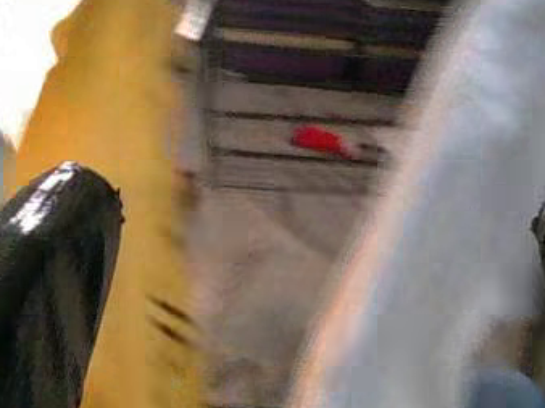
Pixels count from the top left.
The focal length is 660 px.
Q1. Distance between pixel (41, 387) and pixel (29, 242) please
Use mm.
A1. around 16 millimetres

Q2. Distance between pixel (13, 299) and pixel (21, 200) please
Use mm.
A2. around 19 millimetres

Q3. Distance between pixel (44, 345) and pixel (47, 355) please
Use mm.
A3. around 2 millimetres

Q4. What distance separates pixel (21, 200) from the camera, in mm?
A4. around 82 millimetres

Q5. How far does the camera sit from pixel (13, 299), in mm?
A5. around 66 millimetres

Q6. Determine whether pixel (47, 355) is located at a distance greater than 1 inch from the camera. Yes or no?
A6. yes

